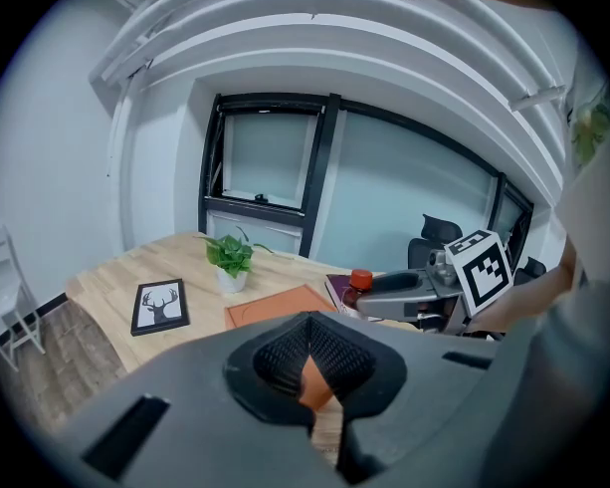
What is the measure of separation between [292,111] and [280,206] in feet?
2.384

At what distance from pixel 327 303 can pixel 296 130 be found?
3.886ft

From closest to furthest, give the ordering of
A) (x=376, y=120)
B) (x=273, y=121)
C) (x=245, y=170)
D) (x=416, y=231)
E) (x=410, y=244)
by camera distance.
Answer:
(x=410, y=244)
(x=376, y=120)
(x=273, y=121)
(x=416, y=231)
(x=245, y=170)

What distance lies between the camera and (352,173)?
0.985 metres

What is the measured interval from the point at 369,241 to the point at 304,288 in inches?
33.90

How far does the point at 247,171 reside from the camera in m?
1.166

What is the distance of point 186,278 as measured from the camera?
459 millimetres

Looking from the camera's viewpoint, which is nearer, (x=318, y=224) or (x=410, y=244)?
(x=410, y=244)

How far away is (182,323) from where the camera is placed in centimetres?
29.4

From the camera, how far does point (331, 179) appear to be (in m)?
1.017

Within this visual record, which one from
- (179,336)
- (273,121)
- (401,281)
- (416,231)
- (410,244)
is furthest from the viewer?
(416,231)

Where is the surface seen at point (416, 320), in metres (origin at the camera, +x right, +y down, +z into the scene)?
(0.129, 0.090, 0.141)

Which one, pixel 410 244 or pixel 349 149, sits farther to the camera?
pixel 349 149

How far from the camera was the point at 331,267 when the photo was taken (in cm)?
78.4

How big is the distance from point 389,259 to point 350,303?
114.6cm

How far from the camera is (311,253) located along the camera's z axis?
1202 millimetres

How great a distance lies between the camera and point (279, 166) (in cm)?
111.5

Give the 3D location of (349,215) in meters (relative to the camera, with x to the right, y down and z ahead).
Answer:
(0.334, -0.211, 1.083)

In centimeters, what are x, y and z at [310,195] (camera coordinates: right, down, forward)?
(4.0, -32.5, 97.8)

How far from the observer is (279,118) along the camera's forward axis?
94.7cm

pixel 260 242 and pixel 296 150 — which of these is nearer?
pixel 296 150

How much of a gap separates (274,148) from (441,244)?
1375 mm

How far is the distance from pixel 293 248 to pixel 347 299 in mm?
1023
